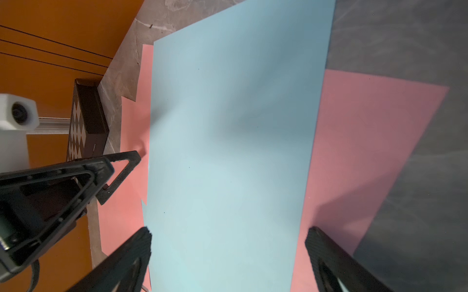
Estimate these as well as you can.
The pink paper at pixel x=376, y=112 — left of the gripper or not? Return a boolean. false
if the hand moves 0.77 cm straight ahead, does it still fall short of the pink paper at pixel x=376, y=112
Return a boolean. true
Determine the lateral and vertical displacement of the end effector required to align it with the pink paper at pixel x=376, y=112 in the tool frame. 7.3 cm to the right / 6.4 cm up
